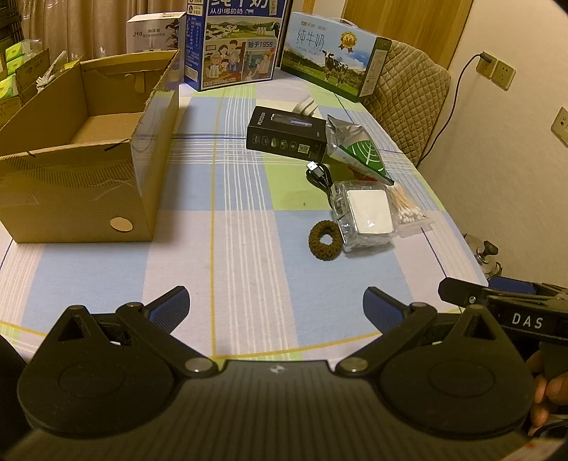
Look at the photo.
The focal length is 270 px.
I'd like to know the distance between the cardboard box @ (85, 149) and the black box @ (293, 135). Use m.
roughly 0.298 m

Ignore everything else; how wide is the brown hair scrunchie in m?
The brown hair scrunchie: about 0.040 m.

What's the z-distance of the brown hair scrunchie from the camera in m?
0.289 m from the camera.

